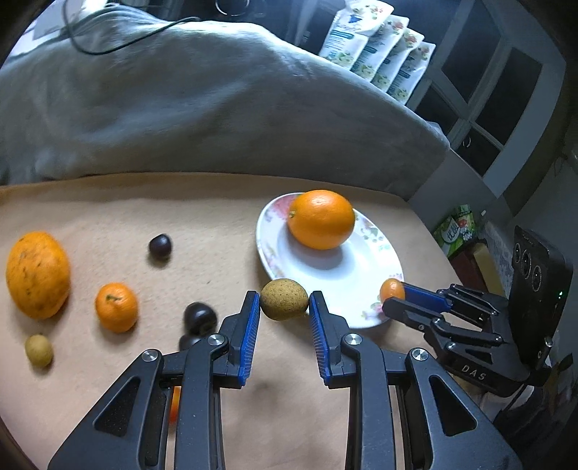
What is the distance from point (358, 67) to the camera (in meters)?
0.361

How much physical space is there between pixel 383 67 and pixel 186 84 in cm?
45.4

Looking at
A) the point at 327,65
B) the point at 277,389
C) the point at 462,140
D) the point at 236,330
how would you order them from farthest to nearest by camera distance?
1. the point at 462,140
2. the point at 327,65
3. the point at 277,389
4. the point at 236,330

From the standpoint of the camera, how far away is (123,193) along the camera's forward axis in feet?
0.660

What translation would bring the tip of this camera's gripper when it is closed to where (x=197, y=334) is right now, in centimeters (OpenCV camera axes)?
(-6.3, 3.4, 1.2)

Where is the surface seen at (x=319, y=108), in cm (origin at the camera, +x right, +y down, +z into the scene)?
(4.2, -15.9, 23.2)

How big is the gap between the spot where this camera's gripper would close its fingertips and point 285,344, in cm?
6.8

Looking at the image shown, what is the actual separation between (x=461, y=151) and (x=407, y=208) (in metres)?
1.802

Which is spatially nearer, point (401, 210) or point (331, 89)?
point (331, 89)

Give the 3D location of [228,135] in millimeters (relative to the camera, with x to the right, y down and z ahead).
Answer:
(-60, -113, 214)

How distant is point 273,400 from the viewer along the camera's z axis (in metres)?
0.137

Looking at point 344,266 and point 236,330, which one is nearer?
point 236,330

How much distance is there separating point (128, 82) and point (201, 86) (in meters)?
0.077

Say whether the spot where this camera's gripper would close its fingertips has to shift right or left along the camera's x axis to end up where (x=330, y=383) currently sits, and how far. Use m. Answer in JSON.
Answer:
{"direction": "right", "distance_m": 0.017}

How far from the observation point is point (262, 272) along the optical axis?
0.213 meters

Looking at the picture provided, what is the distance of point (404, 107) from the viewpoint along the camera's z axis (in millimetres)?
273

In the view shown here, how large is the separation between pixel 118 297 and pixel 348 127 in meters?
0.321

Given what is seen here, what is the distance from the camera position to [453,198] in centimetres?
56.5

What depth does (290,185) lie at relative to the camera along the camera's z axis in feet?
1.004

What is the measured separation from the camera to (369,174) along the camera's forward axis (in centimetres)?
36.2

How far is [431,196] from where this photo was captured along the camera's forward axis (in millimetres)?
496

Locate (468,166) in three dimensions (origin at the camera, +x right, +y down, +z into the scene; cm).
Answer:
(54.0, -21.5, 45.7)

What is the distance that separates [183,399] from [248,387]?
112mm

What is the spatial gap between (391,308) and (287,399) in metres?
0.111

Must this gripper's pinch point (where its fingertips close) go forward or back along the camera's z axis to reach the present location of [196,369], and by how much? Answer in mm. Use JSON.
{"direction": "back", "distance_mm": 70}

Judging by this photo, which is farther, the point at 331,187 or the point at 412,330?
the point at 331,187

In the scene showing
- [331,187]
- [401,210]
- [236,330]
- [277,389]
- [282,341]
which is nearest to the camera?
[236,330]
